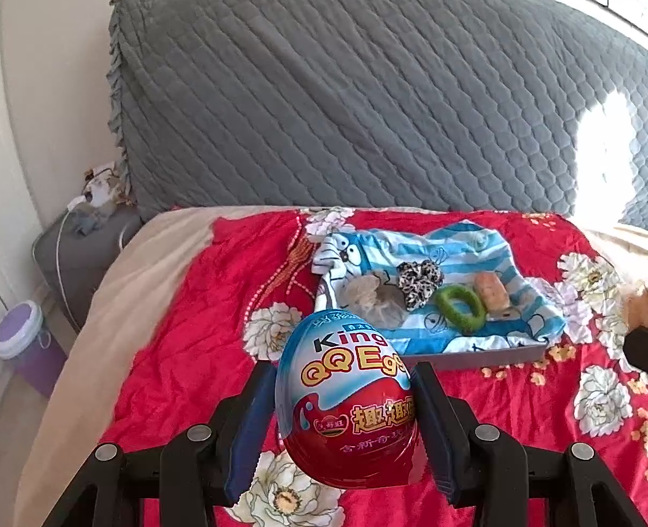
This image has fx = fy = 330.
Camera distance of the grey quilted headboard seen at [379, 103]?
A) 0.651 m B) 1.093 m C) 3.074 m D) 1.833 m
-> A) 0.651 m
Let me know the depth of the leopard scrunchie seen at [419, 277].
A) 0.845 m B) 0.475 m
-> B) 0.475 m
how far between the grey quilted headboard seen at [379, 103] and the beige hair clip seen at [374, 291]
A) 0.437 m B) 0.284 m
-> A) 0.437 m
what is the distance from camera to the blue striped cartoon cloth seen at [459, 248] minus the distance to the red floral bedspread seen at [181, 371]
A) 0.141 m B) 0.079 m
-> A) 0.141 m
